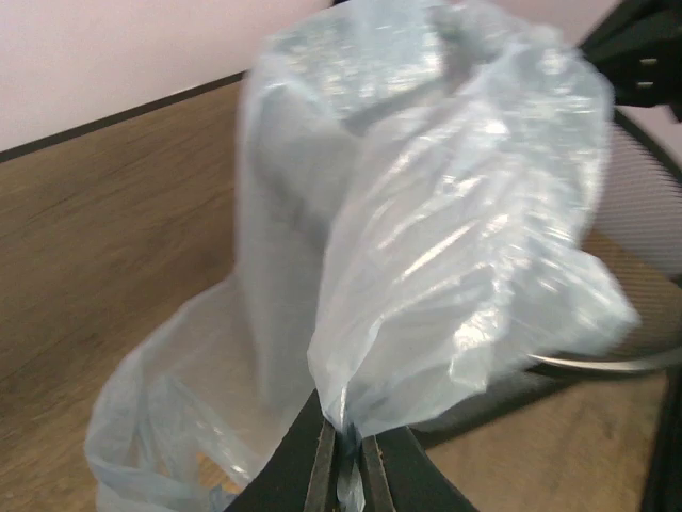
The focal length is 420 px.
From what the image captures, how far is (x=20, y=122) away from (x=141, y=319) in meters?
0.29

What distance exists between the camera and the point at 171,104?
57.1 centimetres

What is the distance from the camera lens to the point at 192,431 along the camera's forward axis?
0.32 m

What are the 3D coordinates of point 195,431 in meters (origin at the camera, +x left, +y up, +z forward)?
(0.115, -0.132, 0.319)

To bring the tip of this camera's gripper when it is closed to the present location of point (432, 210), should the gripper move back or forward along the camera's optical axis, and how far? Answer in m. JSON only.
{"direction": "forward", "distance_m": 0.022}

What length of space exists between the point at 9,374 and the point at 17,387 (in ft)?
0.04

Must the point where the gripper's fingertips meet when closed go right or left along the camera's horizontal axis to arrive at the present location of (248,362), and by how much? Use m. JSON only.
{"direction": "left", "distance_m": 0.084}

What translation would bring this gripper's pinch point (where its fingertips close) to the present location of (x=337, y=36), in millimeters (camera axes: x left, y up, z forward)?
(5, 146, 112)

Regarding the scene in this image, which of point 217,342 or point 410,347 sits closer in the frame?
point 410,347

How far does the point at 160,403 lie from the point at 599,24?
0.42 metres

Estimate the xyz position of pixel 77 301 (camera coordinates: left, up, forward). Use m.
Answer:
(0.241, -0.037, 0.371)

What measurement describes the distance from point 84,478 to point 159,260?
197 millimetres

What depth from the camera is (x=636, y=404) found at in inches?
18.04

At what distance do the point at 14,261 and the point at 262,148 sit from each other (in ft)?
1.15

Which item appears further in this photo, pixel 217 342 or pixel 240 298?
pixel 240 298

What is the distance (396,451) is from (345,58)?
0.633ft

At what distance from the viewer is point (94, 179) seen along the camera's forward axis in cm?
45.7

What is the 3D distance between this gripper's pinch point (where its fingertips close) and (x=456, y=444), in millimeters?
330

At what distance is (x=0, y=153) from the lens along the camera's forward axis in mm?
462

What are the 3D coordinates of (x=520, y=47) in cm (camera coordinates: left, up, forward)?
(-8.0, 9.7, 19.0)

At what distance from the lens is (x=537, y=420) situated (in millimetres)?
415

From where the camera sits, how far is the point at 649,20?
25.2 cm

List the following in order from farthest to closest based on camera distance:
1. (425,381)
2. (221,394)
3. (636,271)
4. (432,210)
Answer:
(636,271), (221,394), (432,210), (425,381)

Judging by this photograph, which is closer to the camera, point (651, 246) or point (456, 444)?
point (456, 444)

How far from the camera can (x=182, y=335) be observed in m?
0.37

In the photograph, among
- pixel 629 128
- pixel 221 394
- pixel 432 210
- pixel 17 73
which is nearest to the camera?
pixel 432 210

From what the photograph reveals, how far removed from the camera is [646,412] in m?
0.46
